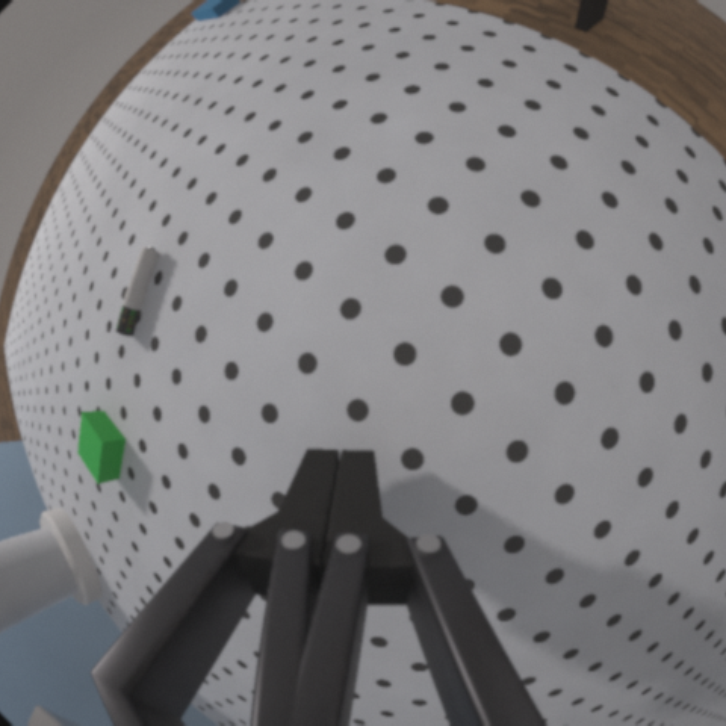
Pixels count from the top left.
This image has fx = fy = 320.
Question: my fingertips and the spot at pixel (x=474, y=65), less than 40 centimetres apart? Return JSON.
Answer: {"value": true}

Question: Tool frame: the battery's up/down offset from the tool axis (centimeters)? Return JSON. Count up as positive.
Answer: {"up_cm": 5}

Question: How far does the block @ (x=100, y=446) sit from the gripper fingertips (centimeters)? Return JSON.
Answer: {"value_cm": 13}

